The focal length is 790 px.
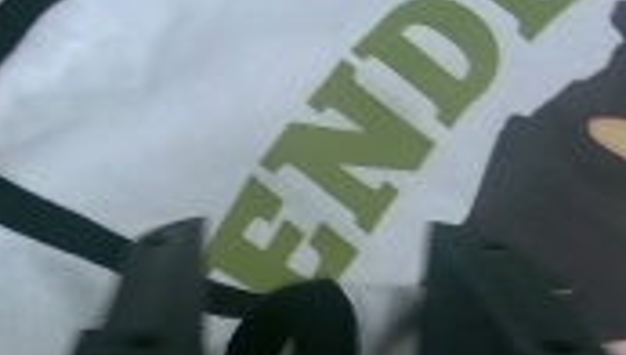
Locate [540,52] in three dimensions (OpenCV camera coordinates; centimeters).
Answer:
(4.4, -2.4, 15.9)

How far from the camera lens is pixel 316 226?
0.468ft

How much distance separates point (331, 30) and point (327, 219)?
0.133 feet

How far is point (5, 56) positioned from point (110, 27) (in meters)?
0.024

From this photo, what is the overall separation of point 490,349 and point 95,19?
0.405 feet

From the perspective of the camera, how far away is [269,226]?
0.142 metres

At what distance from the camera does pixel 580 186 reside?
0.147 meters

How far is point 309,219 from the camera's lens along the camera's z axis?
0.470ft

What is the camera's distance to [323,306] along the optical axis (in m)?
0.105

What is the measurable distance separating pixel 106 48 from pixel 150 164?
3.3cm

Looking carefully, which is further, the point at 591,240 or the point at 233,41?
the point at 233,41

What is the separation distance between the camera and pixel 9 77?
0.163 metres

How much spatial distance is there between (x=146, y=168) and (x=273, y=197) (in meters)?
0.025

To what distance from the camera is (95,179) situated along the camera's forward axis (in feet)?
0.476

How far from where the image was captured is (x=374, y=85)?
15.3 cm

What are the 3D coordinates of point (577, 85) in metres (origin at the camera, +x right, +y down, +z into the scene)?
(0.050, -0.017, 0.156)

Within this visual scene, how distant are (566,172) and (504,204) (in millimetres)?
13

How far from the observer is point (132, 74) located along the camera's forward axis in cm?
16.0

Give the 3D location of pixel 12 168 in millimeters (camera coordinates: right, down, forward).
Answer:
(-59, -2, 149)
